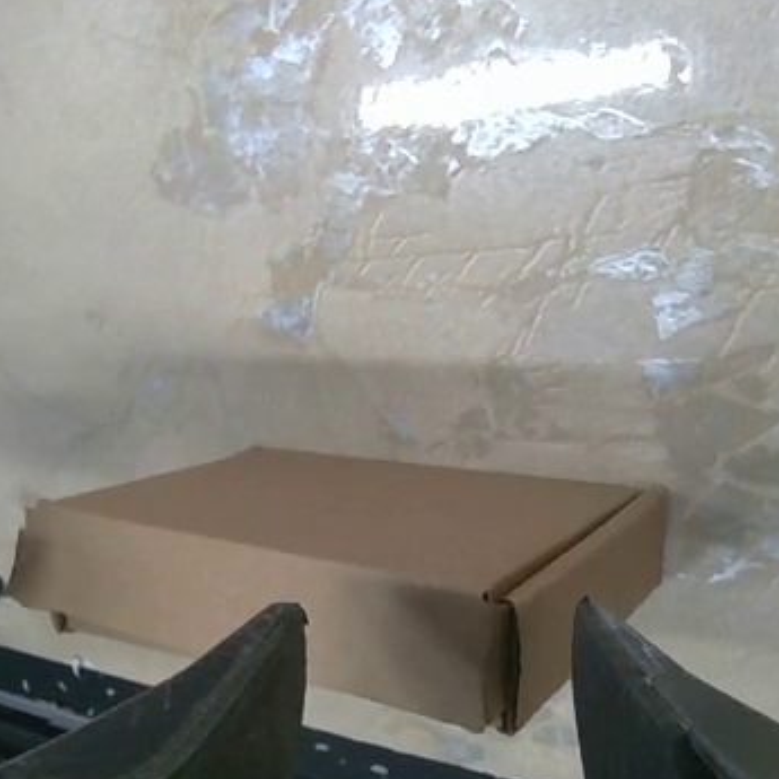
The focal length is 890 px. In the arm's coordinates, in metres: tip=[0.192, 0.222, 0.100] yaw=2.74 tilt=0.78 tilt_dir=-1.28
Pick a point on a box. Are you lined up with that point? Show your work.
Box: at (436, 579)
Where the gripper would land if it went straight down: (460, 602)
Gap right in the picture ≈ -0.007 m
Gap up in the picture ≈ 0.003 m
Picture right, in the arm's axes = (cos(yaw), sin(yaw)) = (cos(2.74), sin(2.74)) = (-0.920, 0.391)
Picture up, in the arm's axes = (-sin(yaw), cos(yaw)) = (-0.391, -0.920)
Move = gap right · picture right + gap up · picture up = -0.007 · (-0.920, 0.391) + 0.003 · (-0.391, -0.920) = (0.005, -0.005) m
Target = tip + move = (0.192, 0.222) + (0.005, -0.005) = (0.197, 0.217) m
Distance to move = √(0.005² + (-0.005)²) = 0.007 m
Lined up (within 0.02 m)? 0.007 < 0.02, so yes
